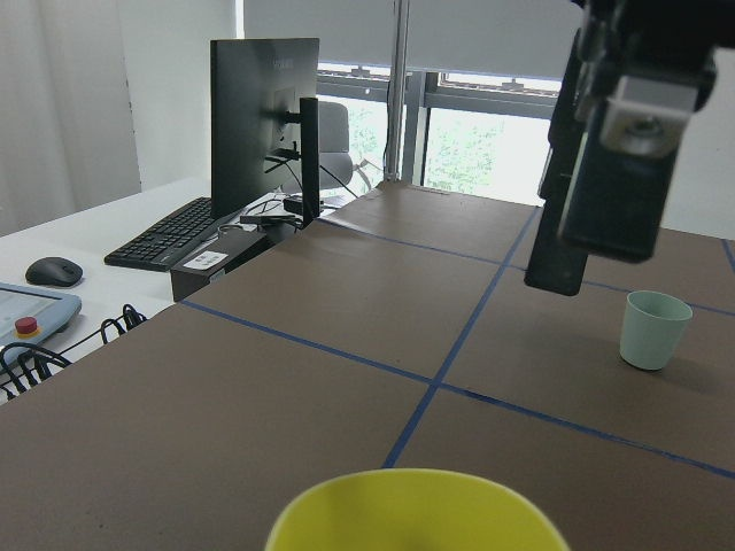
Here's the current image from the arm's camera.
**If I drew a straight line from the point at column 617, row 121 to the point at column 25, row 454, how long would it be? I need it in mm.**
around 579 mm

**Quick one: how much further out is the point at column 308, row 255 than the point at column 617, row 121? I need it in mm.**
around 830 mm

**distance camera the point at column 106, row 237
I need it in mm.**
around 1234 mm

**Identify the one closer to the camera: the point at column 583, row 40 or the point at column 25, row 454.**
the point at column 583, row 40

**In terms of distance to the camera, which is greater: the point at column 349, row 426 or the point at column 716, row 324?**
the point at column 716, row 324

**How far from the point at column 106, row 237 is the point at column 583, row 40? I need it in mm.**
around 1260 mm

